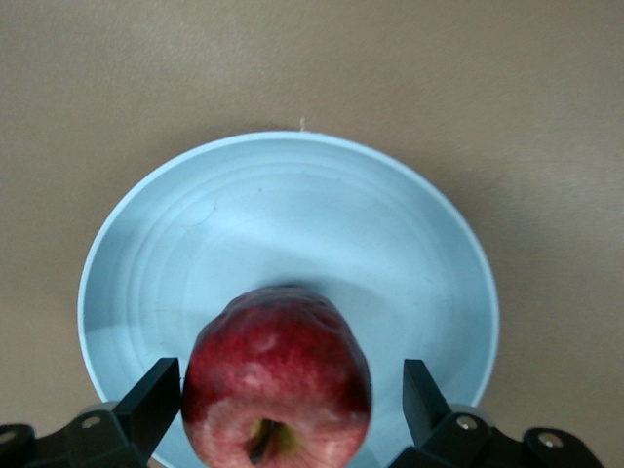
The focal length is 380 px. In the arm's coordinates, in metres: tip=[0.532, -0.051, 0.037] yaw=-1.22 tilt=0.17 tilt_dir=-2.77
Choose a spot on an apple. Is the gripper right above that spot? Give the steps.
Apple: pixel (276, 392)
Spot straight below the gripper: (291, 381)
Error right in the picture ≈ -0.002 m
Error up in the picture ≈ 0.026 m, ignoring height (the point only appears below the landing spot because of the viewpoint)
Picture right, in the arm's axes = (cos(yaw), sin(yaw)) = (cos(-1.22), sin(-1.22)) = (0.344, -0.939)
Picture up, in the arm's axes = (-sin(yaw), cos(yaw)) = (0.939, 0.344)
Move = error right · picture right + error up · picture up = -0.002 · (0.344, -0.939) + 0.026 · (0.939, 0.344) = (0.024, 0.011) m
Goal = tip + move = (0.532, -0.051) + (0.024, 0.011) = (0.556, -0.040) m
Distance to move = √(0.024² + 0.011²) = 0.026 m
Lined up (within 0.02 m)? 0.026 ≥ 0.02, so no
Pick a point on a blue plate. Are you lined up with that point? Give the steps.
Blue plate: pixel (317, 212)
Spot straight below the gripper: (291, 381)
Error right in the picture ≈ 0.012 m
Error up in the picture ≈ 0.068 m
Picture right, in the arm's axes = (cos(yaw), sin(yaw)) = (cos(-1.22), sin(-1.22)) = (0.344, -0.939)
Picture up, in the arm's axes = (-sin(yaw), cos(yaw)) = (0.939, 0.344)
Move = error right · picture right + error up · picture up = 0.012 · (0.344, -0.939) + 0.068 · (0.939, 0.344) = (0.068, 0.012) m
Goal = tip + move = (0.532, -0.051) + (0.068, 0.012) = (0.600, -0.039) m
Distance to move = √(0.068² + 0.012²) = 0.069 m
Lined up (within 0.02 m)? 0.069 ≥ 0.02, so no
